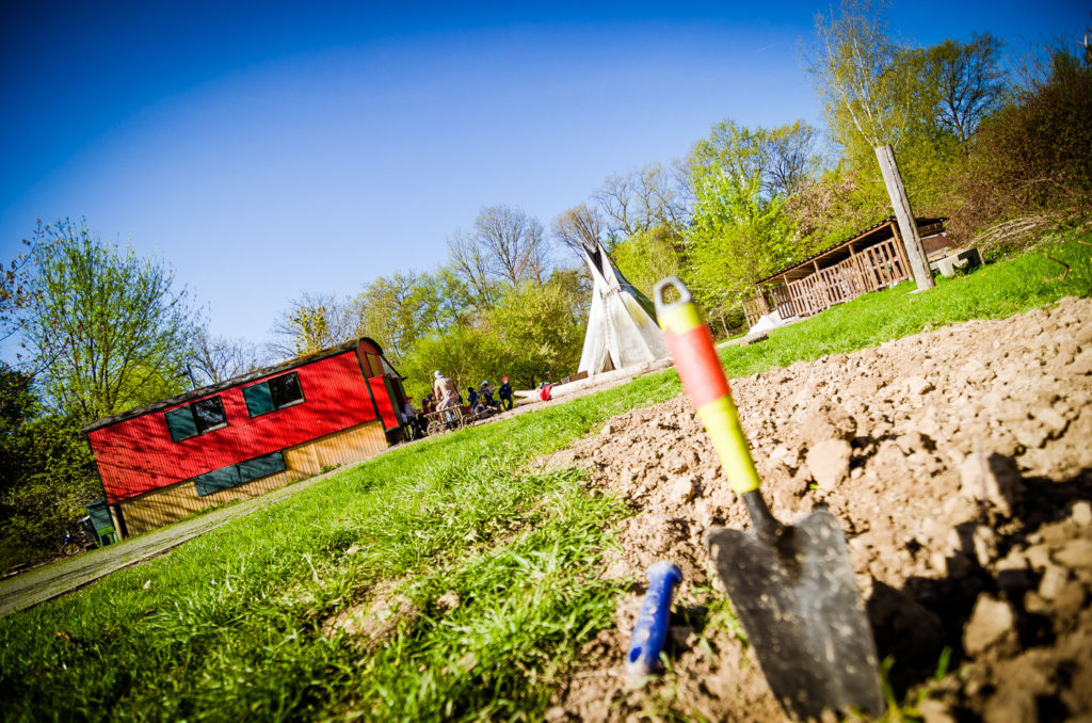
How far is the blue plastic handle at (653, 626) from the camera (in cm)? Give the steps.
Endpoints: (667, 561), (638, 678)
Actual span ≈ 37.4 cm
Span in the image = √((667 - 638)² + (678 - 561)²) = 121 px
Focal length ≈ 400 px
Distance from the camera = focal length · actual span / span in the image = 400 · 37.4 / 121 = 123.6 cm
